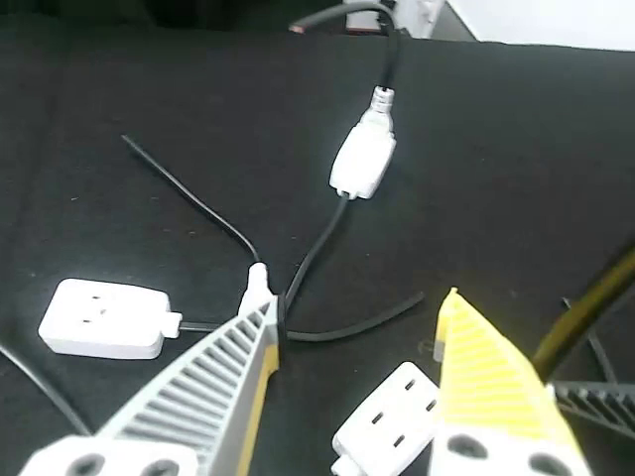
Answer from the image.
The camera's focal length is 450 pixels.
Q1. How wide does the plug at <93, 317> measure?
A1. Close to 3.2 centimetres.

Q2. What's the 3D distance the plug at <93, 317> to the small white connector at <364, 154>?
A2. About 17.8 centimetres apart.

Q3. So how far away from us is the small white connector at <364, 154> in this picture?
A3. The camera is 28.4 centimetres from the small white connector at <364, 154>.

